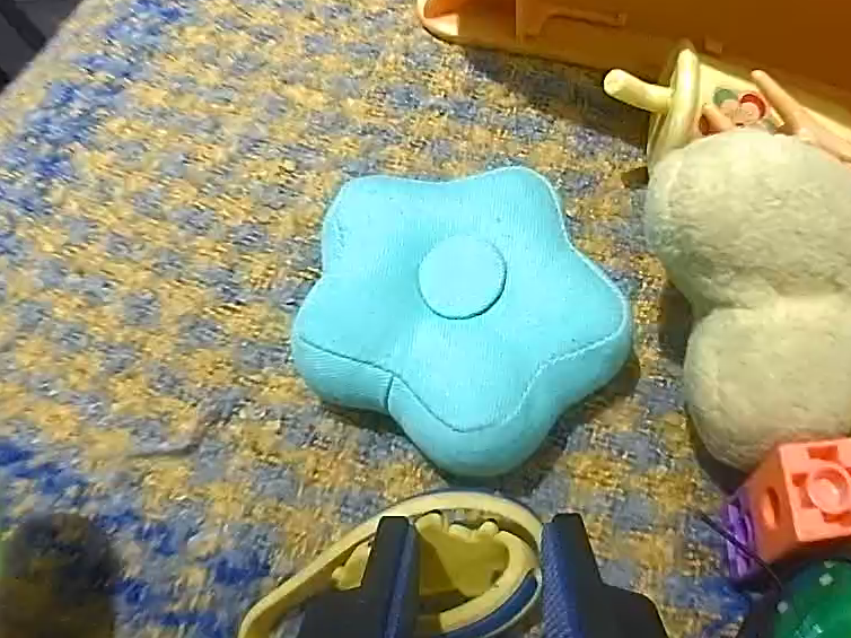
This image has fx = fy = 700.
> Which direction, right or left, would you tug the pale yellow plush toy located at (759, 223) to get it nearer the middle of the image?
left
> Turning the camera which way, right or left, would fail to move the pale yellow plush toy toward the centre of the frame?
left
